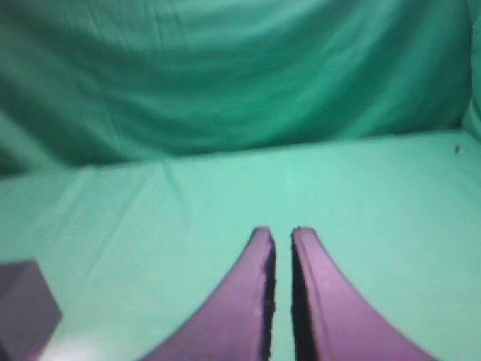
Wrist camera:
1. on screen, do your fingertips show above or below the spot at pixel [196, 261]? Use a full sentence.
In the picture, the fingertips are above the spot at pixel [196, 261].
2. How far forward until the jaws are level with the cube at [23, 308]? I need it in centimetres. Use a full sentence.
Measured along the approach axis, the fingertips are short of the cube at [23, 308] by 20.1 cm.
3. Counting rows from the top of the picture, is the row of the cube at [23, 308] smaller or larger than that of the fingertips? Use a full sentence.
The row number is larger for the cube at [23, 308].
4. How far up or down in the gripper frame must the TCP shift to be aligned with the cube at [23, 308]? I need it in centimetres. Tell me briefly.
You'd move 23.6 cm down.
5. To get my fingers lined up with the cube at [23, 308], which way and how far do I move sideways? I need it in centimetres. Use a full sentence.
For the fingers to line up with the cube at [23, 308], the hand should shift 22.7 cm left.
